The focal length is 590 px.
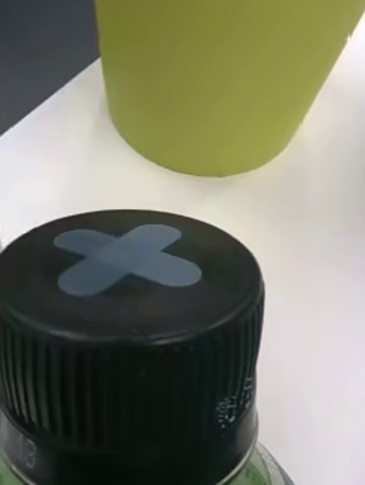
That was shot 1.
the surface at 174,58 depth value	14.6 inches
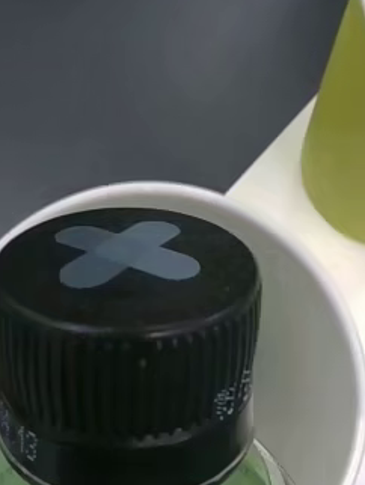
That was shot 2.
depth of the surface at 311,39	59.3 inches
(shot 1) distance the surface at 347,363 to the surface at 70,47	54.4 inches
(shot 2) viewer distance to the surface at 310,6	60.4 inches
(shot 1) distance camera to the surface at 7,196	17.1 inches
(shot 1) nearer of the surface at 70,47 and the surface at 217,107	the surface at 217,107
